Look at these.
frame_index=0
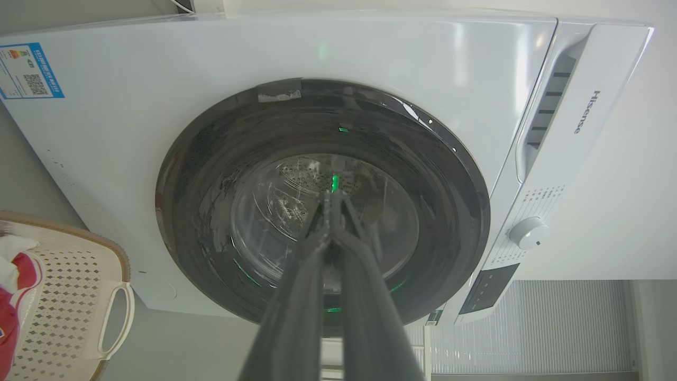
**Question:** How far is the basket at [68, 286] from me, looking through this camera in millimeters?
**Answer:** The basket at [68, 286] sits about 416mm away.

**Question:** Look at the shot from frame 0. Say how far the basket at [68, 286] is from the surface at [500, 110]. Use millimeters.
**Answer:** My estimate is 723mm.

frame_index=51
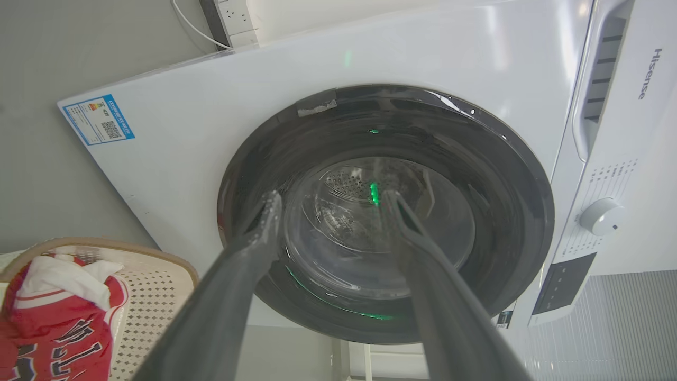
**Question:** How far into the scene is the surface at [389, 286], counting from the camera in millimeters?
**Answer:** Somewhere near 501mm.

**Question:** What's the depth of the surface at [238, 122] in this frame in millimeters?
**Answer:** 366mm.

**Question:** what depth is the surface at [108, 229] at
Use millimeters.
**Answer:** 464mm.

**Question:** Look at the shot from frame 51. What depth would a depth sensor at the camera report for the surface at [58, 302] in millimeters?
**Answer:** 323mm.

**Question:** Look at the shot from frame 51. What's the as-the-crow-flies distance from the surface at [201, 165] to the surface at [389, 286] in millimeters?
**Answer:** Close to 403mm.

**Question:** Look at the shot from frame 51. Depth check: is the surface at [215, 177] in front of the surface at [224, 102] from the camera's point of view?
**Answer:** no

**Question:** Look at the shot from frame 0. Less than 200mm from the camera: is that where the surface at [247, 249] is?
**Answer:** no

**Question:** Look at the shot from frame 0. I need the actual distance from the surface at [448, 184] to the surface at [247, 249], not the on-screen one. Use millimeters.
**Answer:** Straight line: 339mm.

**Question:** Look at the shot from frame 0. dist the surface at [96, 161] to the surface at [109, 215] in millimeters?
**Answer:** Straight line: 113mm.

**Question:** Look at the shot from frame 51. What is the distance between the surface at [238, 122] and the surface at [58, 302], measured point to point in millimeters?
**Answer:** Straight line: 339mm.

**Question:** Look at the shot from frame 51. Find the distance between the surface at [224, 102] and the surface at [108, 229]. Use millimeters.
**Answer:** The distance is about 349mm.

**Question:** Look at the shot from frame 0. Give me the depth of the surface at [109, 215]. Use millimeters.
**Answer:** About 454mm from the camera.

